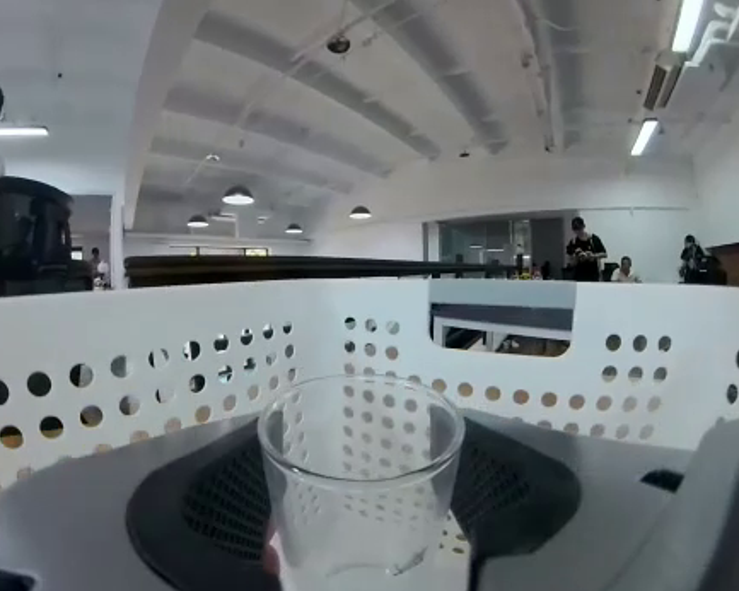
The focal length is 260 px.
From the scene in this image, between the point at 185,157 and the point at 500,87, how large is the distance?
19.725 feet

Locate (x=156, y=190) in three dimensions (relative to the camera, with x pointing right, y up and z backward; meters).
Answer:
(-5.378, 2.648, -5.009)

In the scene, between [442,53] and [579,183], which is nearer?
[442,53]

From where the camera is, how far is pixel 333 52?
1733 mm

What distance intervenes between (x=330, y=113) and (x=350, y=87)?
755mm

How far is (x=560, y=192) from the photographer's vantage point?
4.620 meters

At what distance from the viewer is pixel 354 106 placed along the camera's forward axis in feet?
12.437

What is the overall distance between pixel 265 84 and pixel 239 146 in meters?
1.886

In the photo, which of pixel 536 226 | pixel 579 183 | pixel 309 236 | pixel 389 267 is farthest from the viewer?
pixel 309 236

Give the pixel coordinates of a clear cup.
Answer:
(359,497)

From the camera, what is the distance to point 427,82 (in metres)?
3.285

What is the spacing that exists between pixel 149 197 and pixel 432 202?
24.058ft

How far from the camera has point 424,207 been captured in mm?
6529

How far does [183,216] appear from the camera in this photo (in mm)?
5742

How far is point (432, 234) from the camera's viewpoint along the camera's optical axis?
6821mm

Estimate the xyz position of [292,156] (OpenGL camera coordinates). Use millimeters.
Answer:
(-1823, 3352, -5531)

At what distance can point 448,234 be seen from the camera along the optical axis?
682.9 centimetres

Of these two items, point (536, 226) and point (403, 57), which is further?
point (536, 226)
